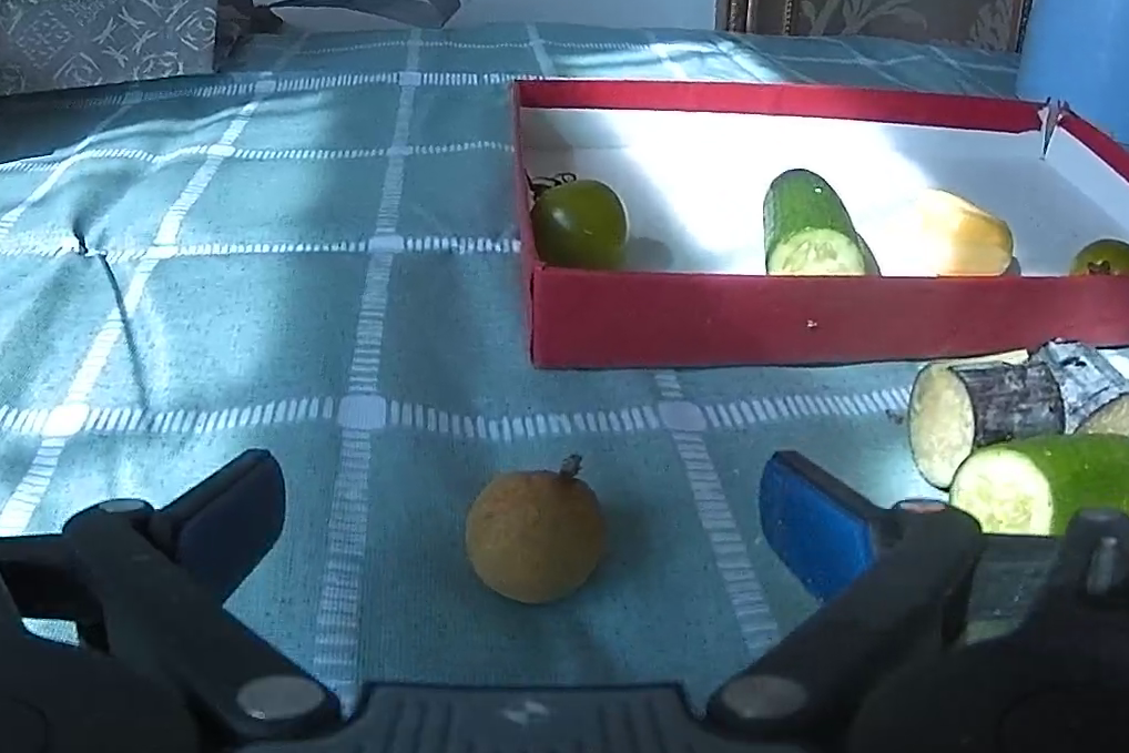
As the camera sees it, on which side, right or left, is the blue kettle free to be touched without a sideways swipe also catching the green tomato at (578, 219)?
A: right
B: left
=> A
If you covered the half of the photo that doesn't show the blue kettle, which half would stay visible, left or right?
A: left
B: right
=> B
If a gradient fades the image to black at its bottom edge, which of the blue kettle or the small brown fruit at (535, 528) would be dimmed more?
A: the blue kettle
B: the small brown fruit
=> B
A time-of-flight sensor at the camera times light round trips. Which gives the longer round trip: the green tomato at (578, 219) or the small brown fruit at (535, 528)?
A: the green tomato
B: the small brown fruit
=> A
Rotate this image 180 degrees: would the blue kettle then appear lower than the green tomato at (578, 219)?
A: no
B: yes
=> B
